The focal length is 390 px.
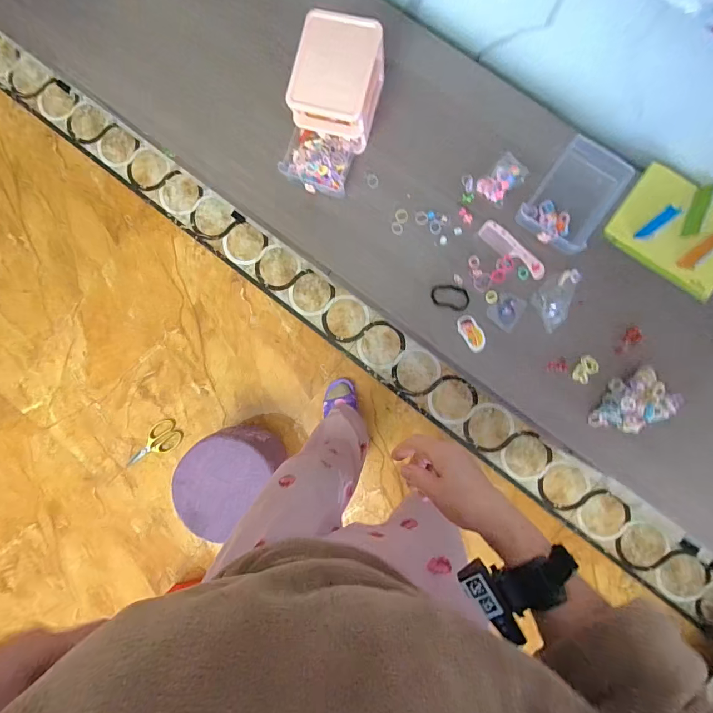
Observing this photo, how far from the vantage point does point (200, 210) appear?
1249 mm

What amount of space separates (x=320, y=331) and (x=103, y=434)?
0.794m

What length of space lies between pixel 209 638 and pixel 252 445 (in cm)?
83.0

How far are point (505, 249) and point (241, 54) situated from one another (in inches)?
24.98

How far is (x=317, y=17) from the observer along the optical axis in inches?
24.92

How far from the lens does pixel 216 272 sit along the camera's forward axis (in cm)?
122.6

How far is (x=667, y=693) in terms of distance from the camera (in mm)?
267

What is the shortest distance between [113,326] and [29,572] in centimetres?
83.5

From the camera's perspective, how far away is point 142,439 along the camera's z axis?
1.246m

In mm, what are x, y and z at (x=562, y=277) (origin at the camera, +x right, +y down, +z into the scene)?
(373, -144, 703)

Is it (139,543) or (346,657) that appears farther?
(139,543)

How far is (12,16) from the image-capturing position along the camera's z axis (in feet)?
3.620

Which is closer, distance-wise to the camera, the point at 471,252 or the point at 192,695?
the point at 192,695

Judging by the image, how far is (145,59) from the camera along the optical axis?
0.835 m

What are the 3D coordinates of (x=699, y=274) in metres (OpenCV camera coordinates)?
(0.604, -0.144, 0.683)

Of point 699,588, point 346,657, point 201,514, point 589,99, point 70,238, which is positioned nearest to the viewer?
point 346,657

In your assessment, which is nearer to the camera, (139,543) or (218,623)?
(218,623)

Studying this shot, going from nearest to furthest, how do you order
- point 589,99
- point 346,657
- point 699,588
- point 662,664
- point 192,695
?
point 192,695
point 346,657
point 662,664
point 589,99
point 699,588

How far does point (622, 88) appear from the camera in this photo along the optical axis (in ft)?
2.165

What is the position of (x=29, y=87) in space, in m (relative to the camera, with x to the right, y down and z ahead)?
(-1.136, -0.933, 1.347)

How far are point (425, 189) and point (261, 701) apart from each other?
740mm

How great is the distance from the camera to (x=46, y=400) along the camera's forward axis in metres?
1.265

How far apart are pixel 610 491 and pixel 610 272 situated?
751 mm
